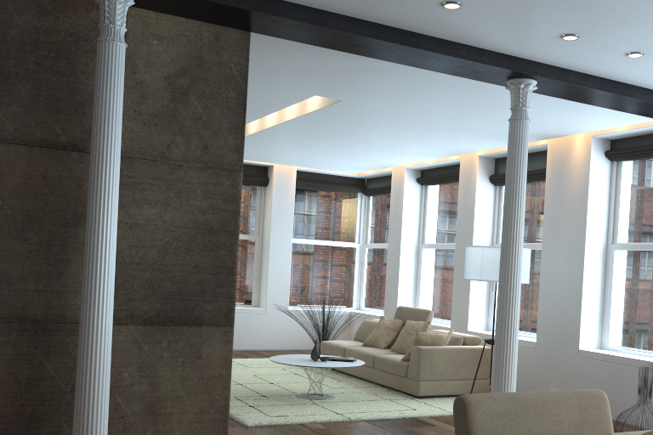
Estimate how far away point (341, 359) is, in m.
8.218
